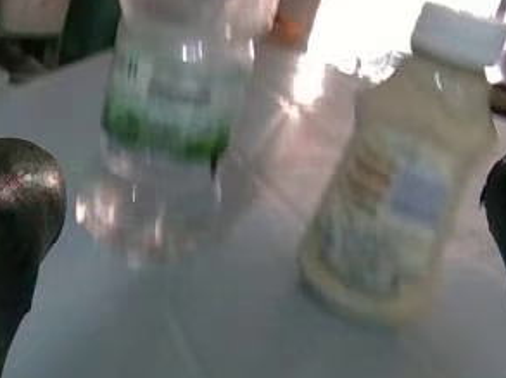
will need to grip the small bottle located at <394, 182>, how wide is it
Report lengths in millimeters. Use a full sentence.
The width of the small bottle located at <394, 182> is 49 millimeters.
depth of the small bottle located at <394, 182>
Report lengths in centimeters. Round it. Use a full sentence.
In this image, the depth of the small bottle located at <394, 182> is roughly 27 centimeters.
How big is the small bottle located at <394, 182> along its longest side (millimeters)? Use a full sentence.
Lengthwise, the small bottle located at <394, 182> comes in at around 125 millimeters.
